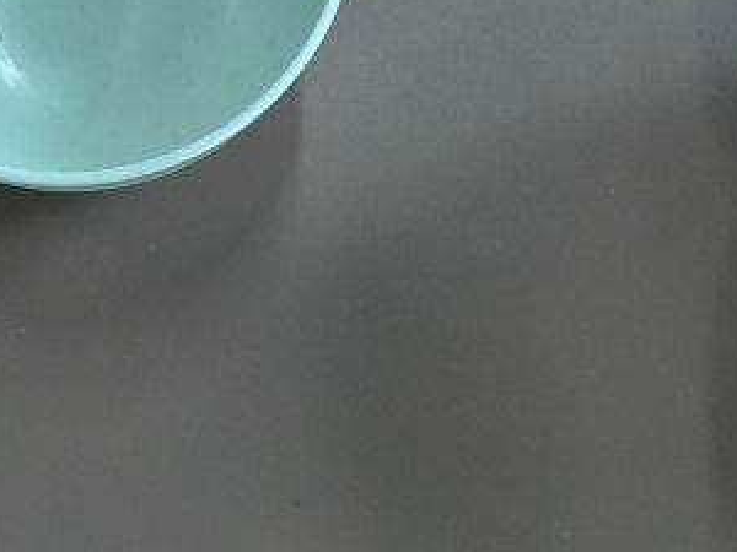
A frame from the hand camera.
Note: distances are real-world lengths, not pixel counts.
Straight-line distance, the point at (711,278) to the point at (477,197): 6.7 cm.
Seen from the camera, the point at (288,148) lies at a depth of 31.6 cm.
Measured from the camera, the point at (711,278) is 32.6 cm away.
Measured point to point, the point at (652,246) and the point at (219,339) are 12.2 cm apart.
